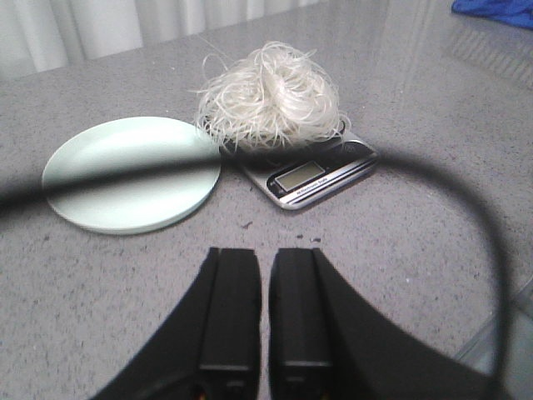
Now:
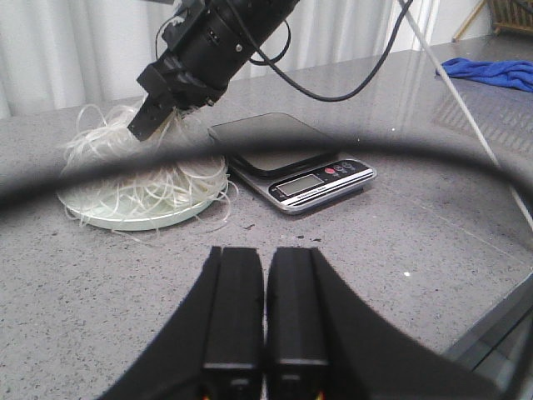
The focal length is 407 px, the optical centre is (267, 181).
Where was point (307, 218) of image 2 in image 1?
[307, 213]
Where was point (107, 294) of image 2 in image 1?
[103, 311]
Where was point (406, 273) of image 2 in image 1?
[407, 279]
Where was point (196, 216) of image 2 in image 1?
[191, 214]
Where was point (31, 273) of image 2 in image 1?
[25, 288]
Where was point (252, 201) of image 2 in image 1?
[250, 192]
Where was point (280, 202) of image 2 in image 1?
[278, 199]
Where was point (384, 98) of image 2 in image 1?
[393, 48]
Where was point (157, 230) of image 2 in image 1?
[152, 232]
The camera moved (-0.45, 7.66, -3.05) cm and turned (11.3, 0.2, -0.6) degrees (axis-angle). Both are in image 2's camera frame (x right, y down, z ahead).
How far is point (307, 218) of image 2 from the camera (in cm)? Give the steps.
Same point in image 1: (307, 213)
Lens distortion: small
With the camera's turn undone = (307, 213) rotated by (-11.3, -0.2, 0.6) degrees = (306, 297)
Shift in y = 297 − 218 = 79 px
Pixels from centre = 297 − 181 = 116 px
Depth = (focal length × move down − pixels from centre × move ahead) ÷ shift = (407 × 7.66 − 116 × (-3.05)) ÷ 79 = (3117.62 − (-353.8)) ÷ 79 = 3471.42 ÷ 79 = 43.9 cm
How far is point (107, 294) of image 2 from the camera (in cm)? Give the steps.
Same point in image 1: (103, 311)
Lens distortion: small
With the camera's turn undone = (103, 311) rotated by (-11.3, -0.2, 0.6) degrees = (85, 405)
Shift in y = 405 − 294 = 111 px
Pixels from centre = 405 − 181 = 224 px
Depth = (focal length × move down − pixels from centre × move ahead) ÷ shift = (407 × 7.66 − 224 × (-3.05)) ÷ 111 = (3117.62 − (-683.2)) ÷ 111 = 3800.82 ÷ 111 = 34.2 cm
